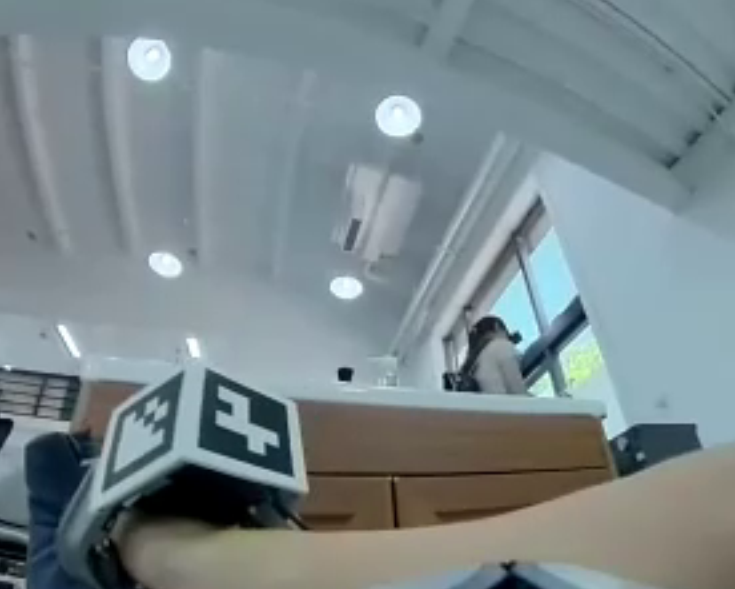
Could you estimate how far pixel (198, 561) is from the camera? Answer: 14.3 cm.
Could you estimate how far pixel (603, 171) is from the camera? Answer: 233.4 cm.
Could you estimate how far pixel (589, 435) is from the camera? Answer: 42.2 cm.
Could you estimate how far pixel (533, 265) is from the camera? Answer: 440.7 cm.
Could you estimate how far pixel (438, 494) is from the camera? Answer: 34.3 cm.
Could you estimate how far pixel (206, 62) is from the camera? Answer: 438.0 cm.
